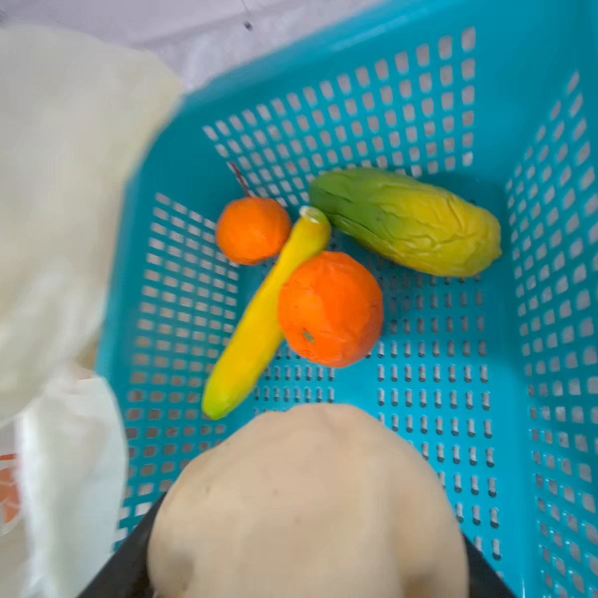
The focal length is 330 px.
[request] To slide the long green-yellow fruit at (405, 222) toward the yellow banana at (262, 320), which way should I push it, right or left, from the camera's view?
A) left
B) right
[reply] A
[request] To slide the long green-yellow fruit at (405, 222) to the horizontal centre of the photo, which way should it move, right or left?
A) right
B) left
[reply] B
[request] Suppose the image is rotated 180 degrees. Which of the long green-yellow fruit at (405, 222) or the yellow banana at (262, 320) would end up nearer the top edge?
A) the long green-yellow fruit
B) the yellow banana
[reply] B
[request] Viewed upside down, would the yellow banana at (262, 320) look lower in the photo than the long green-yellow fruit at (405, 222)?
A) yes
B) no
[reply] B
